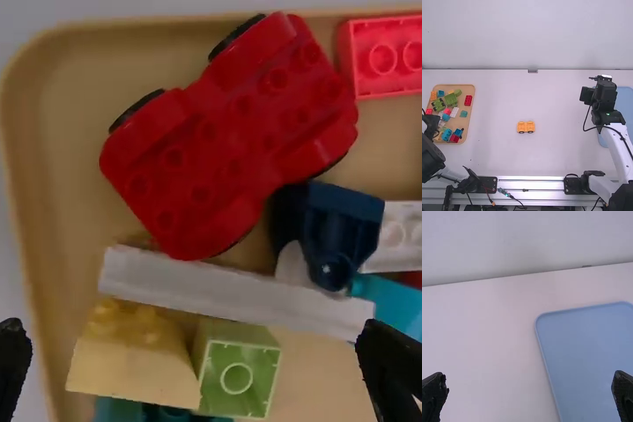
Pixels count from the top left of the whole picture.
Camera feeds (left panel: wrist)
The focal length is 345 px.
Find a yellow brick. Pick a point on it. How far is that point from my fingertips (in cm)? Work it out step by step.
Where the fingertips would meet: at (191, 339), depth ≈ 9.5 cm
Yellow brick: at (134, 357), depth ≈ 11.9 cm
Ahead = object depth − fingertip depth = 11.9 − 9.5 = 2.4 cm
Right of the fingertips ≈ -2.0 cm
Down from the fingertips ≈ 1.5 cm
Straight-line distance = √(ahead² + right² + down²) = √(2.4² + (-2.0)² + 1.5²) = 3.5 cm
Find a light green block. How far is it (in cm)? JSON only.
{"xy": [237, 368], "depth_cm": 13.7}
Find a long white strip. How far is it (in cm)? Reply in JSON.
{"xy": [230, 294], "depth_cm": 13.0}
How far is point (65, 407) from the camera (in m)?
0.146
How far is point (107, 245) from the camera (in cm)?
14.5
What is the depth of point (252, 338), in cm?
13.9
